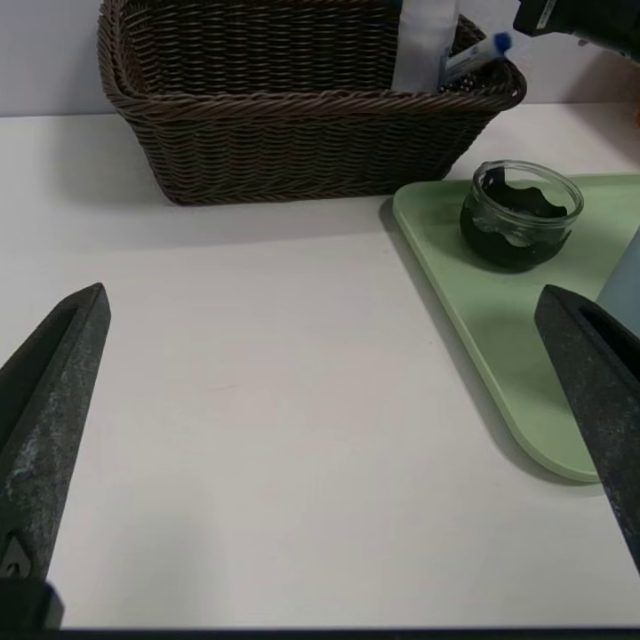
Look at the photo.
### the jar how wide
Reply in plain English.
About 7.0 centimetres across.

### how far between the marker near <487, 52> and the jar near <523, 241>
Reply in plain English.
approx 14.7 centimetres

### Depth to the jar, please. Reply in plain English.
Its depth is about 37.7 centimetres.

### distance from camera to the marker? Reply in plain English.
41.4 centimetres, roughly.

